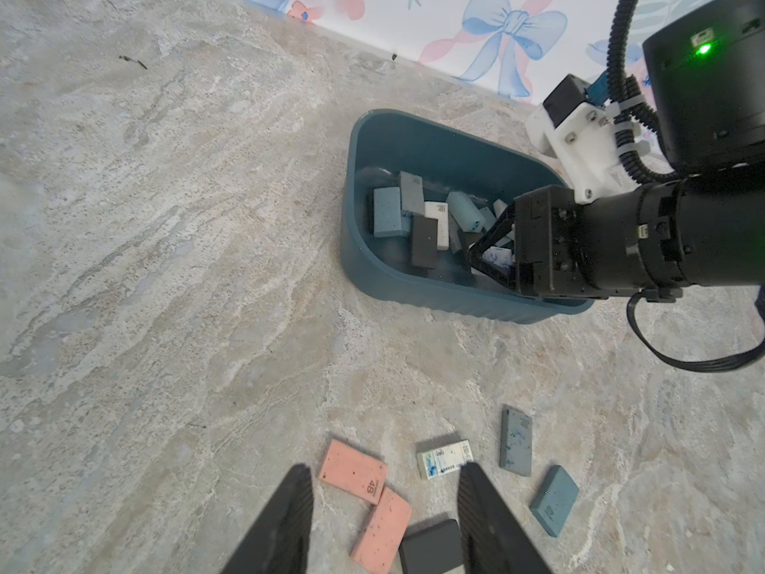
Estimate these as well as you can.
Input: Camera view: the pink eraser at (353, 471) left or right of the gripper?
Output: Left
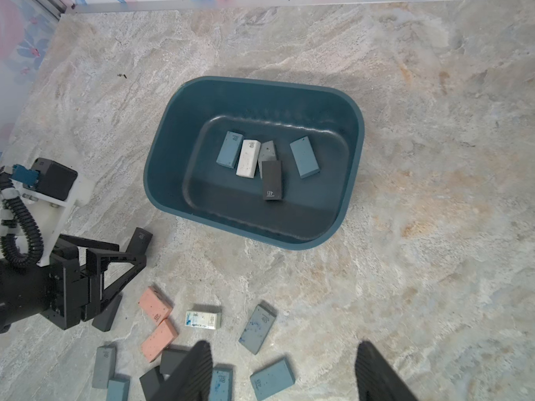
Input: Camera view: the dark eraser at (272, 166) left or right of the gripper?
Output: Left
